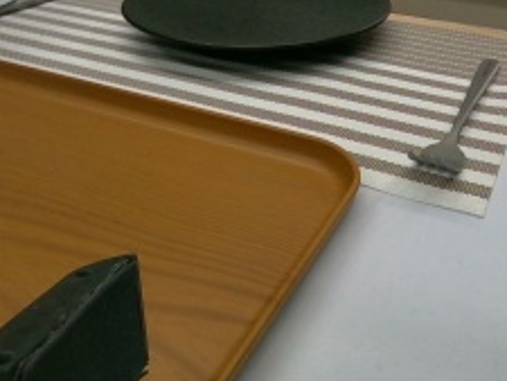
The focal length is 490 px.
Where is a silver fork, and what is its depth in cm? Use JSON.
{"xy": [442, 156], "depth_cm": 25.3}
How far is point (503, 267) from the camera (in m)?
0.197
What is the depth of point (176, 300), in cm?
17.4
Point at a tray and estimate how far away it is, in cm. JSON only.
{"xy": [21, 172], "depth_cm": 23.1}
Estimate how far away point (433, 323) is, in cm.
17.4
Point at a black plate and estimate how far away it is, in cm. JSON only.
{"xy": [226, 10], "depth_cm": 40.4}
